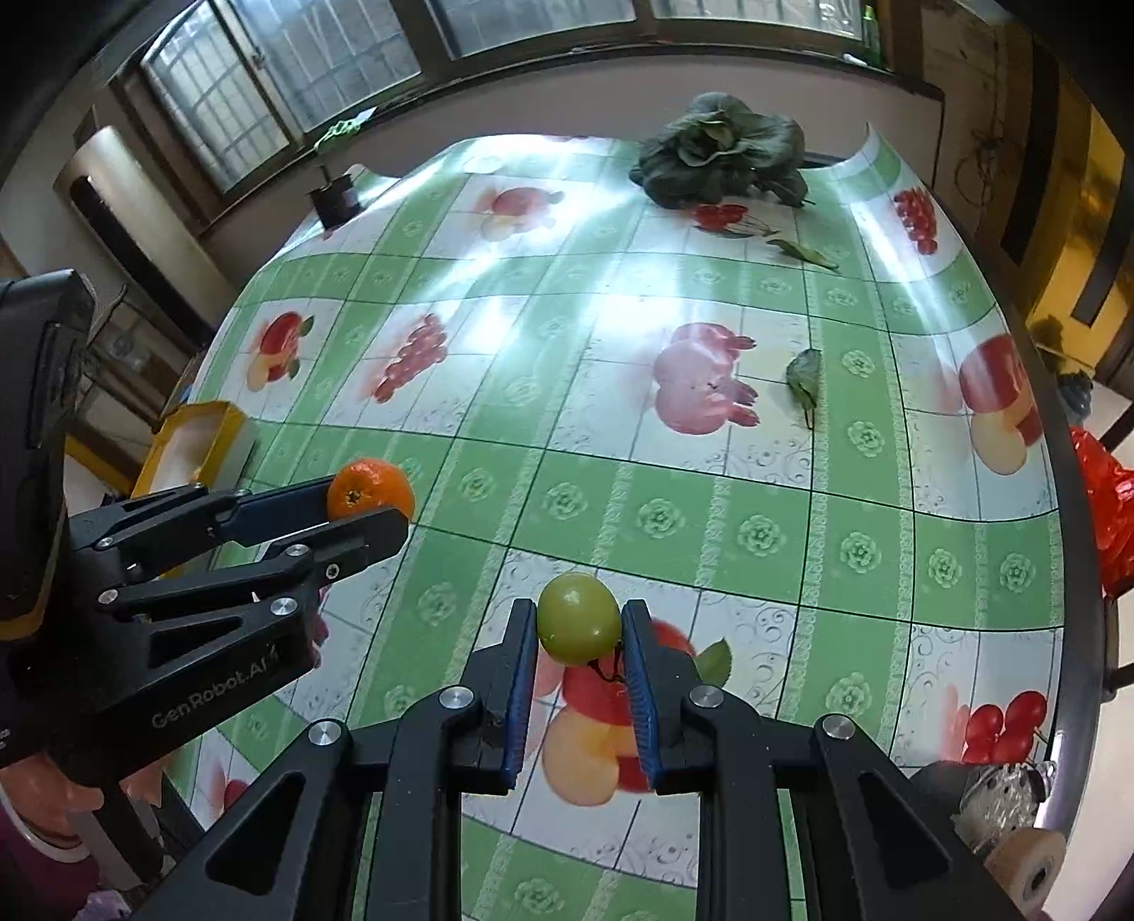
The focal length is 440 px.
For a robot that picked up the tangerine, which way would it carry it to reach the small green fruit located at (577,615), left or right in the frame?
Right

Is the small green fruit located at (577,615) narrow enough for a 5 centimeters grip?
Yes

